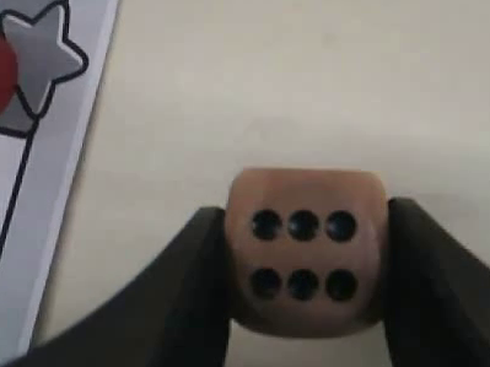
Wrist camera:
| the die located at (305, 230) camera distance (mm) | 106 |
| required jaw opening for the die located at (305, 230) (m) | 0.027 |
